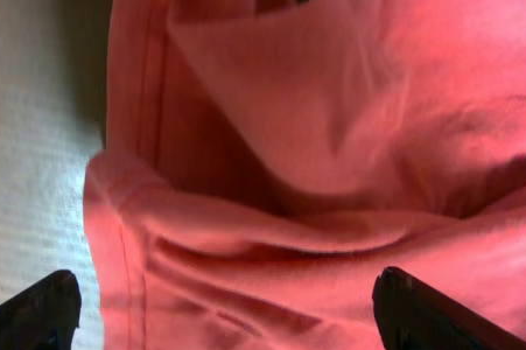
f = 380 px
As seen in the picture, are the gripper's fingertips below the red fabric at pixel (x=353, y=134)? yes
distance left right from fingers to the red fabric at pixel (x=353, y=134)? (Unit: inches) right: 2.0 inches
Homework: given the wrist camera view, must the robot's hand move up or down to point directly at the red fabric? up
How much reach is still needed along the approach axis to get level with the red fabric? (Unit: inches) 2.5 inches
